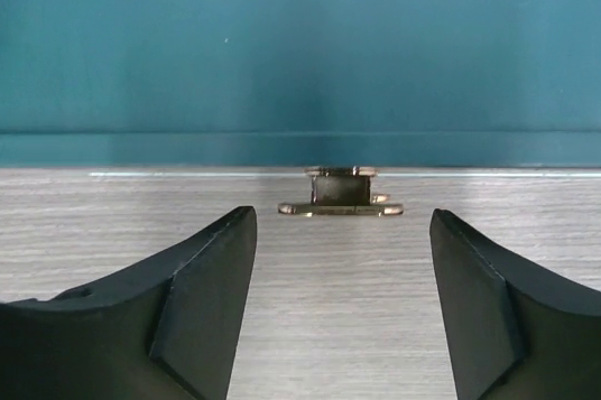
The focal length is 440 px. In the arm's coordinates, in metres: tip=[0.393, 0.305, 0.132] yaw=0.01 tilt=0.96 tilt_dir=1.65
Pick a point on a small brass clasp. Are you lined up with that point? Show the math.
Small brass clasp: pixel (342, 193)
Where the gripper would land if lowered vertically: (341, 220)
Error right in the image ≈ 0.003 m
Error up in the image ≈ 0.009 m
Image right, in the arm's axes = (cos(yaw), sin(yaw)) = (cos(0.01), sin(0.01)) = (1.000, 0.010)
Image up, in the arm's axes = (-sin(yaw), cos(yaw)) = (-0.010, 1.000)
Move = error right * image right + error up * image up = 0.003 * (1.000, 0.010) + 0.009 * (-0.010, 1.000) = (0.003, 0.009) m
New position = tip + move = (0.393, 0.305) + (0.003, 0.009) = (0.396, 0.314) m
Length of the move = sqrt(0.003^2 + 0.009^2) = 0.009 m
Lined up (within 0.02 m)? 0.009 < 0.02, so yes
